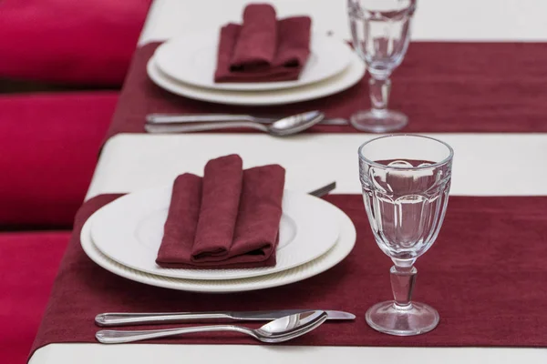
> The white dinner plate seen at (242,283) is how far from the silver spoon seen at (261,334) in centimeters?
7 cm.
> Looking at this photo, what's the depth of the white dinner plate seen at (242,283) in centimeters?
136 cm.
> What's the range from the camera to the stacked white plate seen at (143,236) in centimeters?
145 cm.
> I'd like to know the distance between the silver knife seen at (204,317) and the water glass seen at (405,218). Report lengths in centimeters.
20 cm.
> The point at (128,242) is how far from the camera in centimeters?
143 cm.
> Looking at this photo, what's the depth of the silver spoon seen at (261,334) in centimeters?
131 cm.
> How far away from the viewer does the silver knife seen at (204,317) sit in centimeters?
133 cm.
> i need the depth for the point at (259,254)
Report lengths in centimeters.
138 cm.
